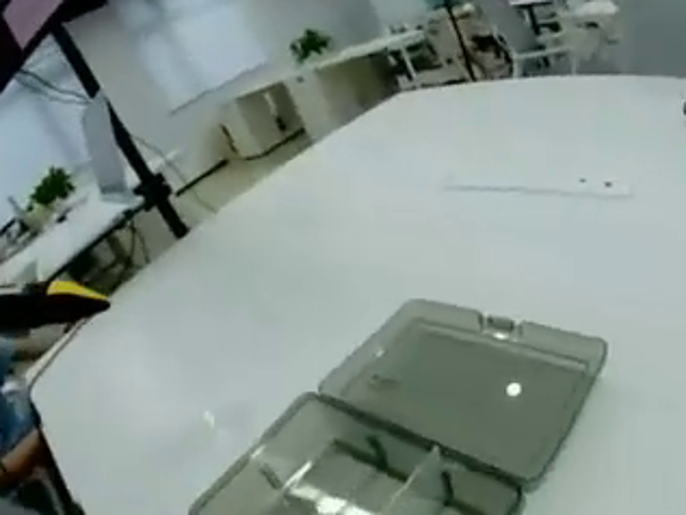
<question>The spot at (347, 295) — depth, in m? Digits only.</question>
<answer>0.462</answer>
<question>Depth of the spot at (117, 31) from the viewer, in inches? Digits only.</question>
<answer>168.3</answer>
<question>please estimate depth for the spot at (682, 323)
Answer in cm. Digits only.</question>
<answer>26.9</answer>
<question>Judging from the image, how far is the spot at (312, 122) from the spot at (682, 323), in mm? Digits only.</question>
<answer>4085</answer>
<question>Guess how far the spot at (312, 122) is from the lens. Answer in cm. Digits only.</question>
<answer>410.8</answer>
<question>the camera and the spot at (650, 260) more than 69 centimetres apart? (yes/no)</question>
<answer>No.</answer>
